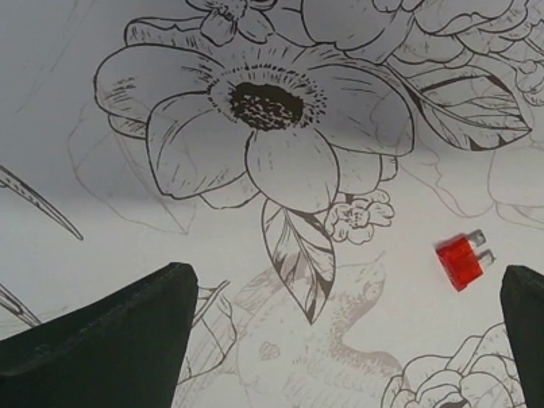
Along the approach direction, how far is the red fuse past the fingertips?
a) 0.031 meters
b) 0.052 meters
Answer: a)
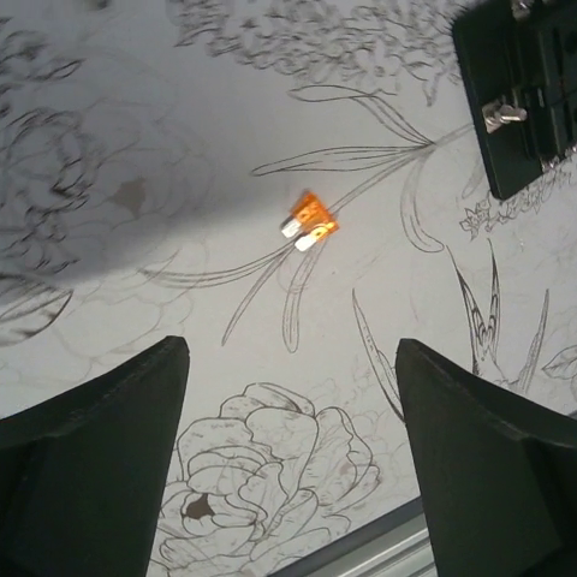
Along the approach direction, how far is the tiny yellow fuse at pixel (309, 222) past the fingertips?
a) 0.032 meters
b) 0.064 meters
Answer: b)
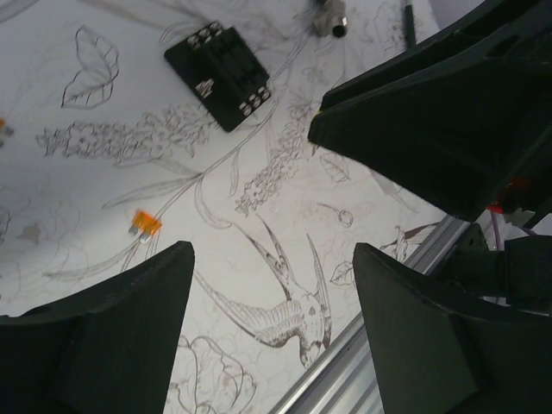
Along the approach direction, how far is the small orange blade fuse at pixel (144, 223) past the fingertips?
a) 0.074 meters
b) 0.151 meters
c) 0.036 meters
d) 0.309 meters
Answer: a)
